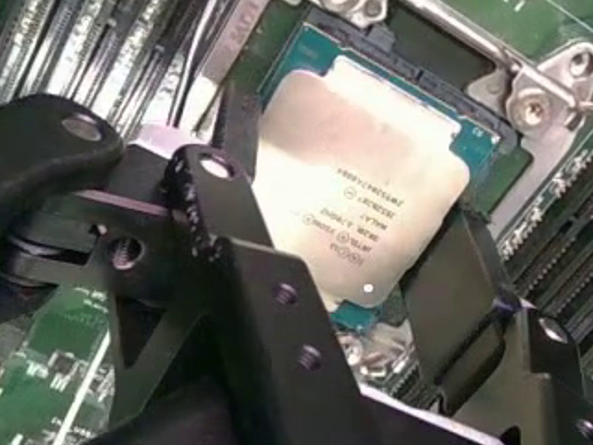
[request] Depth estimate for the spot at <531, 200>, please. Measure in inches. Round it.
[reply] That's 6 inches.
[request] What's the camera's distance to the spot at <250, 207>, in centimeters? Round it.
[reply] 11 centimeters from the camera.
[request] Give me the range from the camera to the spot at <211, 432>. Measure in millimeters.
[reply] 73 millimeters, roughly.
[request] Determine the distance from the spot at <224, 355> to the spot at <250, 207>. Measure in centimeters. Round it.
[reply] They're about 3 centimeters apart.
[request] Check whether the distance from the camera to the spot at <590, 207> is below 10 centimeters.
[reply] nope
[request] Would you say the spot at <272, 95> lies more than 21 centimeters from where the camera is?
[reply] nope
